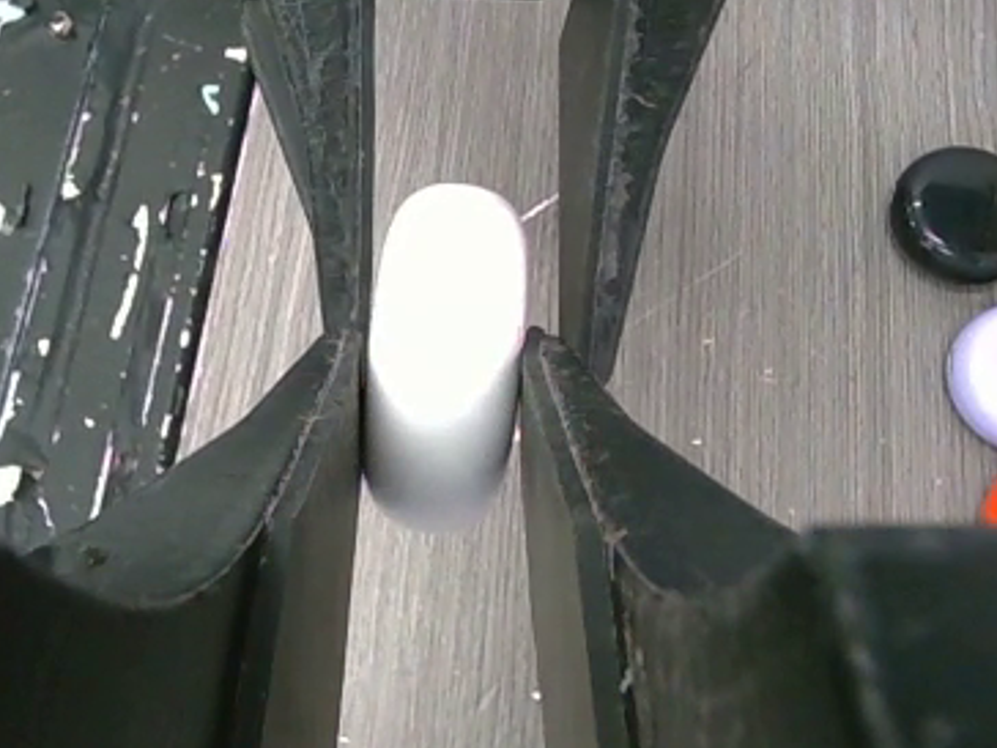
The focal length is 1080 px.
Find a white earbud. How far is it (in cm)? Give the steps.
Pixel: (450, 286)
Edges: (429, 530), (459, 183)
Apparent size = sqrt((459 - 429)^2 + (530 - 183)^2) = 348 px
Physical size: about 4.6 cm
Depth = focal length * physical size / apparent size = 1080 * 4.6 / 348 = 14.3 cm
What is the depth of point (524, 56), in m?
0.41
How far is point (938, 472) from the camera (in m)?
0.35
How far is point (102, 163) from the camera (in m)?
0.40
